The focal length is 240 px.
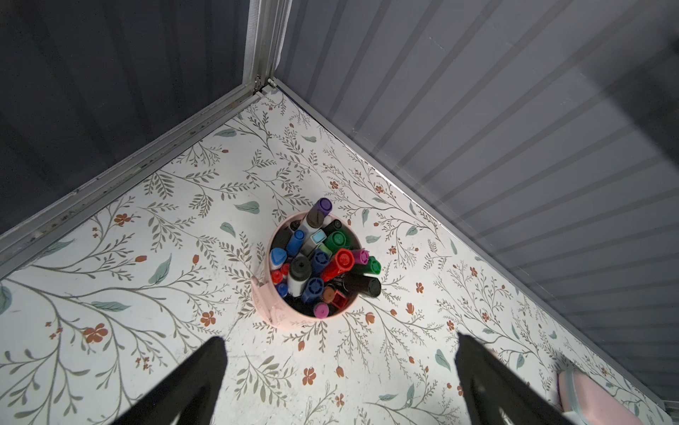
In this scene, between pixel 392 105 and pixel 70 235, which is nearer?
pixel 70 235

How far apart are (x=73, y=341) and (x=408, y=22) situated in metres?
0.502

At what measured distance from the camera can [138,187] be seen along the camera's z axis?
281 millimetres

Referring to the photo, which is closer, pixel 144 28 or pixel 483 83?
pixel 144 28

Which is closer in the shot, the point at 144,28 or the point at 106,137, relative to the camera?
the point at 144,28

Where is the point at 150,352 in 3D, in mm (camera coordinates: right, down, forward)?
(-181, 126, 228)

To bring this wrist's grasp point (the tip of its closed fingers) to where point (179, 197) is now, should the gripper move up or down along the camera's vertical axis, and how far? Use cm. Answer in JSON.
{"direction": "up", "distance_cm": 6.7}

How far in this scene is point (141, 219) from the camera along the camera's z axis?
269mm

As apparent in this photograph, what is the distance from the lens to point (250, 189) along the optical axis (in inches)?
13.36

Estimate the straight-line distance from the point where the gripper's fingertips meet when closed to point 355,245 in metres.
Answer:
0.145

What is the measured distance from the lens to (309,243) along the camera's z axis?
8.02 inches

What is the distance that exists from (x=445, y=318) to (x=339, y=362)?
0.648 ft

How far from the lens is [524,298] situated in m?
0.495

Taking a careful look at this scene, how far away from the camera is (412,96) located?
1.293 ft

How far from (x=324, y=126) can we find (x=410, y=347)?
1.258 ft

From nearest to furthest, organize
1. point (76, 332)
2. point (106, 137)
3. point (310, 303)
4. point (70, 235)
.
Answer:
1. point (310, 303)
2. point (76, 332)
3. point (70, 235)
4. point (106, 137)

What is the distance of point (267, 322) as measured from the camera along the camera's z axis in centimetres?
27.6

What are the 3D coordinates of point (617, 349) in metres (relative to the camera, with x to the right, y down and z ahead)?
(0.646, 0.297, 0.550)

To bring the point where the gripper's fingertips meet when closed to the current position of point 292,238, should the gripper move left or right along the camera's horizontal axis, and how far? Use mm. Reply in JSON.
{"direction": "left", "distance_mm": 36}

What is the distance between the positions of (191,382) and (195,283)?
0.227m

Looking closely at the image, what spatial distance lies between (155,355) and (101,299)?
0.241 ft

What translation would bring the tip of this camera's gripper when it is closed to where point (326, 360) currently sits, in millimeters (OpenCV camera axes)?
(-16, 118, 195)

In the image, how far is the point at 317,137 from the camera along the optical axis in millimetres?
435

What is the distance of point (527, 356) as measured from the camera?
431mm

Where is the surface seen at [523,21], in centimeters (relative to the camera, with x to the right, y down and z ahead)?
(21.9, -21.2, 28.2)

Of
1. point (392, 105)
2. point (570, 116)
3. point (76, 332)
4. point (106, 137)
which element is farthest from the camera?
point (392, 105)

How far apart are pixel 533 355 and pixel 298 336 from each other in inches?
17.69
